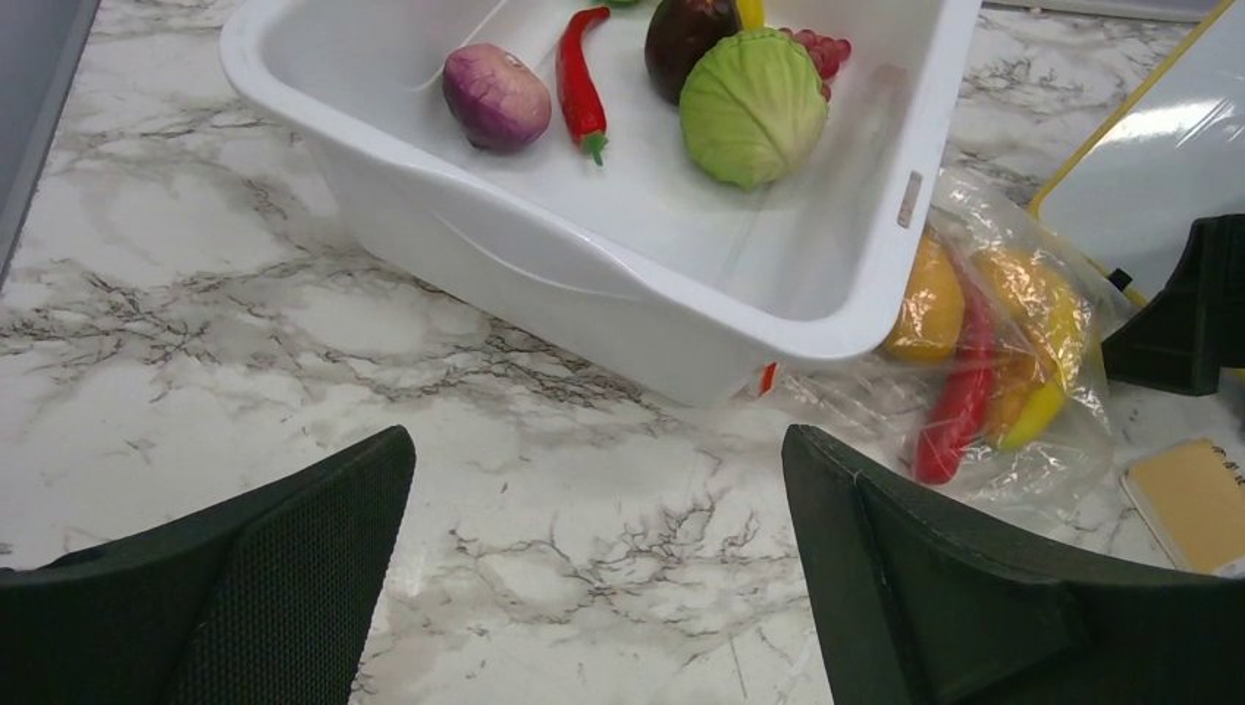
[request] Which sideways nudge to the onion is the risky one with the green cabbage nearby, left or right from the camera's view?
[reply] Right
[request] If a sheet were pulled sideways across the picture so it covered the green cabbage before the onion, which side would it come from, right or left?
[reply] Right
